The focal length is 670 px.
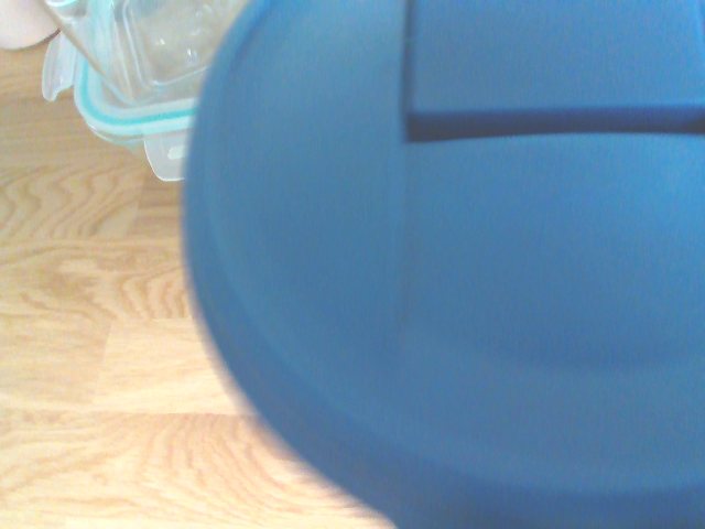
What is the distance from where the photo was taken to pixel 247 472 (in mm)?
320

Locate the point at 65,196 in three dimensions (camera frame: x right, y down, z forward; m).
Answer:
(-0.172, -0.037, 0.403)

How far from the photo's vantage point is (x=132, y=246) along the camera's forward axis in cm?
38.2

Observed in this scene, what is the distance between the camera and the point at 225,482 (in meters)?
0.320

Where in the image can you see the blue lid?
(496, 277)

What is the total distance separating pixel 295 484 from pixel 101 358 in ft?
0.410

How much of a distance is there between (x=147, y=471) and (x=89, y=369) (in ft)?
0.212

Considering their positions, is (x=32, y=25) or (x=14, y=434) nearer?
(x=14, y=434)

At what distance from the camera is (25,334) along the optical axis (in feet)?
1.205

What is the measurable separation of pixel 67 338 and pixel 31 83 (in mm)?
188

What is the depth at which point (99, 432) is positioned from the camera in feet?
1.110

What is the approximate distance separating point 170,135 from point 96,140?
10.3 cm

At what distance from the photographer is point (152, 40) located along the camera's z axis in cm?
39.5

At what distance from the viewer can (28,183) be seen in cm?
41.1

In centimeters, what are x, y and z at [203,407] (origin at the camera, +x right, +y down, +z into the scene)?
(-7.5, 7.4, 33.6)

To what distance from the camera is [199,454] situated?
1.072 ft

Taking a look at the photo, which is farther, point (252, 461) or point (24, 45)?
point (24, 45)
